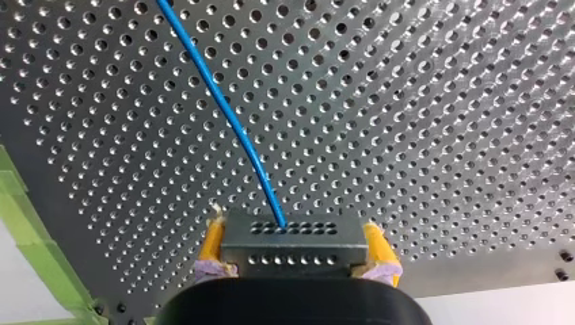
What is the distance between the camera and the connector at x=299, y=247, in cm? about 13.0 centimeters
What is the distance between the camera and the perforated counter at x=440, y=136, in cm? about 35.4 centimeters
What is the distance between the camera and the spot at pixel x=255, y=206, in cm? about 39.9 centimeters
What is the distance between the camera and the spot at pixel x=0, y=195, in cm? about 39.4 centimeters
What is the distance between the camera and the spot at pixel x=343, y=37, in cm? about 30.7 centimeters
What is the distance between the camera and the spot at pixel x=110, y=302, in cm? about 48.3 centimeters
